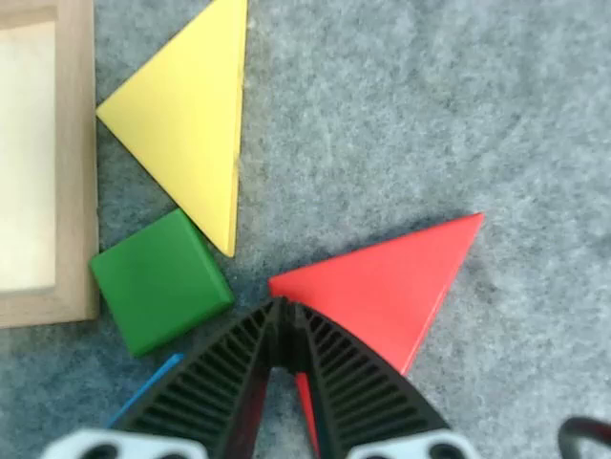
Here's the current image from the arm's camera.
The estimated width of the green square located at column 161, row 279 is 3.5 centimeters.
The red triangle located at column 391, row 281 and the yellow triangle located at column 186, row 119 are 8.4 centimeters apart.
